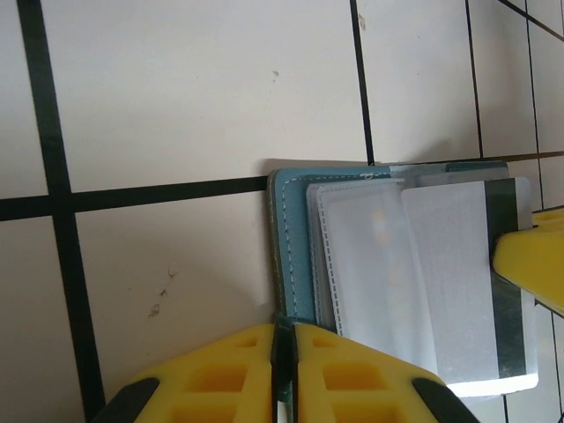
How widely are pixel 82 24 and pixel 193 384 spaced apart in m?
0.077

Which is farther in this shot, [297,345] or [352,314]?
[352,314]

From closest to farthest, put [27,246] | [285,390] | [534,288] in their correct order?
1. [27,246]
2. [285,390]
3. [534,288]

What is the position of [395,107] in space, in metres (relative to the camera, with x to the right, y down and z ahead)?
(0.047, -0.043, 0.141)

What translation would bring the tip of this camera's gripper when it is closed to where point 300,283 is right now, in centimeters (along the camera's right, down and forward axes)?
(0.4, -1.5, 0.3)

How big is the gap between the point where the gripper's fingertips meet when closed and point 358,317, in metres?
0.023

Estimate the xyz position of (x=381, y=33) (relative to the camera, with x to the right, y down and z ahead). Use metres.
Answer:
(0.040, -0.071, 0.137)

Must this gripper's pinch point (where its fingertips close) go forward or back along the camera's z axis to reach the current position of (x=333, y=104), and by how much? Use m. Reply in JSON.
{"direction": "forward", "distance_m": 0.024}

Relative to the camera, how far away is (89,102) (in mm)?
72

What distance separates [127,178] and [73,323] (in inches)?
1.24

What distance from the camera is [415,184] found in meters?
0.122

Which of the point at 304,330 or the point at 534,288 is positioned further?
the point at 534,288

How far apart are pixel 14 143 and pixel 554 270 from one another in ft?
0.528

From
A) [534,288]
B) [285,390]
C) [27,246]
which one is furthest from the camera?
[534,288]

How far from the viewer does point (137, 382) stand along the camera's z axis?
62 millimetres

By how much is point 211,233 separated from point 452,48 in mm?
162

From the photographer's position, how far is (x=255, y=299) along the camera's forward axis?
96 millimetres

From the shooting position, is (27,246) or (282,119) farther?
(282,119)

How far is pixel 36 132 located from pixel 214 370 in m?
0.058

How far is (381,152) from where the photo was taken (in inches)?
5.26

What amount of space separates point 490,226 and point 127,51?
13.6cm

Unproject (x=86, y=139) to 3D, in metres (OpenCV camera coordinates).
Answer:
(-0.040, -0.015, 0.071)

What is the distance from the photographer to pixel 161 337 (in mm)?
80

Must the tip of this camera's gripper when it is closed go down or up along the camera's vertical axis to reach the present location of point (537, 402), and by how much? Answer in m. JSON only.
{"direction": "down", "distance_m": 0.093}

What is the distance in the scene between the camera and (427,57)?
0.521 feet

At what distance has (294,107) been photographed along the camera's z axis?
0.107 m

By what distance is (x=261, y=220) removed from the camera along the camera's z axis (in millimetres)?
98
